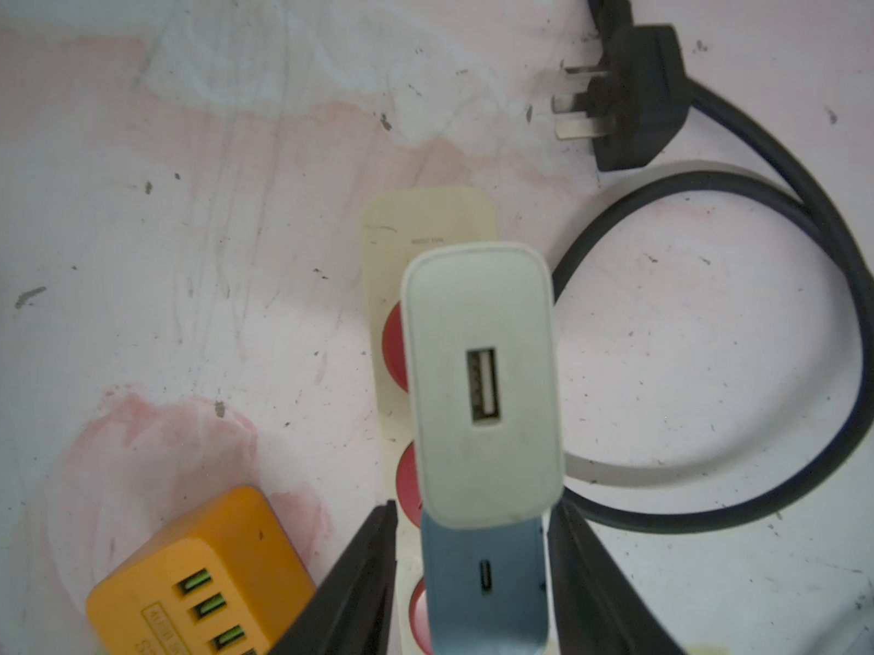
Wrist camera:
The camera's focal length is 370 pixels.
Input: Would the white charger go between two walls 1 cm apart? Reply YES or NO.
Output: NO
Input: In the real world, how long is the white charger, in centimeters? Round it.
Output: 5 cm
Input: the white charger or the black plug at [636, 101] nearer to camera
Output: The white charger
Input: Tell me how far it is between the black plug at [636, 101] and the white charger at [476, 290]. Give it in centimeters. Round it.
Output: 9 cm
